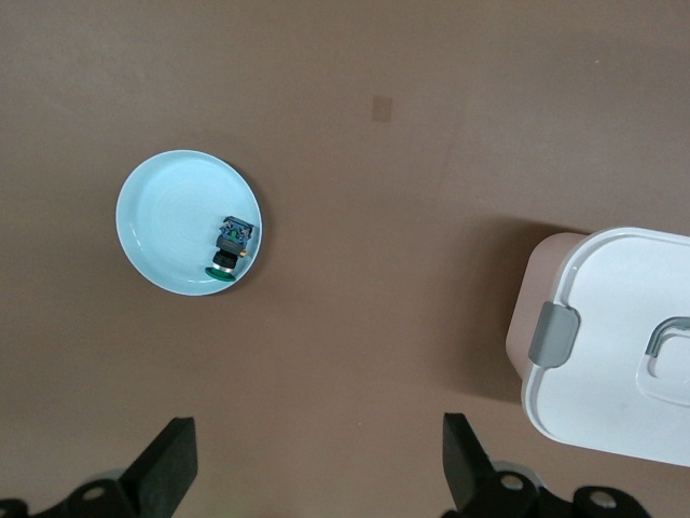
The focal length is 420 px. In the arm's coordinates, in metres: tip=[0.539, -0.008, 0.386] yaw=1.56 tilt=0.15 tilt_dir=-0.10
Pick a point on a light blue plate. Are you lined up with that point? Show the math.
Light blue plate: at (176, 199)
Where the gripper would land: (343, 241)
Error right in the picture ~ -0.213 m
Error up in the picture ~ 0.061 m
Picture right, in the arm's axes = (cos(yaw), sin(yaw)) = (cos(1.56), sin(1.56)) = (0.011, 1.000)
Picture up, in the arm's axes = (-sin(yaw), cos(yaw)) = (-1.000, 0.011)
Move = error right * picture right + error up * picture up = -0.213 * (0.011, 1.000) + 0.061 * (-1.000, 0.011) = (-0.063, -0.212) m
Target = tip + move = (0.539, -0.008) + (-0.063, -0.212) = (0.476, -0.220) m
Length of the move = sqrt((-0.063)**2 + (-0.212)**2) = 0.221 m
Lined up (within 0.02 m)? 0.221 >= 0.02, so no
